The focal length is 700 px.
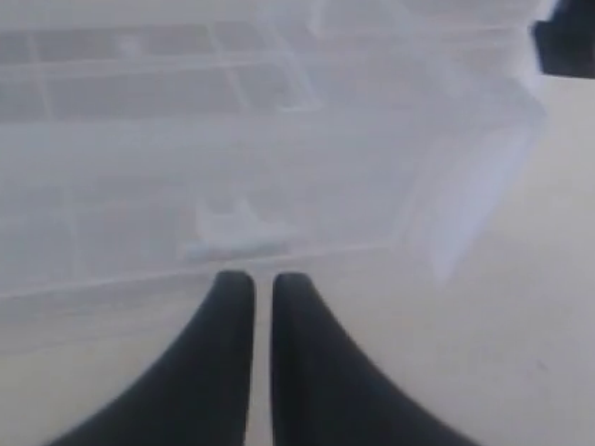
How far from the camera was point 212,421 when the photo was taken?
71 millimetres

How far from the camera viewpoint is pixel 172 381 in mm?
81

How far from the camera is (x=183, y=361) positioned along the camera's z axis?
3.40 inches

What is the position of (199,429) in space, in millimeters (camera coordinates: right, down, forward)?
(-9, 20, 68)

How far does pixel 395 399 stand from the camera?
0.077m

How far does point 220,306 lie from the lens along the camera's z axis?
103 millimetres

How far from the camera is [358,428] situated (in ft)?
0.230

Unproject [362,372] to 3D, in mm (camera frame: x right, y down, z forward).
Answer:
(8, 18, 86)

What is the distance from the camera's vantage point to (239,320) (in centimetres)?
9.8

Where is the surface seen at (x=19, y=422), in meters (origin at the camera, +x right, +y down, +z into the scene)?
(-0.123, 0.088, 0.317)

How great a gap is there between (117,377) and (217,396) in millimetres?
282

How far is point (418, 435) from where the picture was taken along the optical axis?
70 millimetres

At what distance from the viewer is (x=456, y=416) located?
0.362 metres
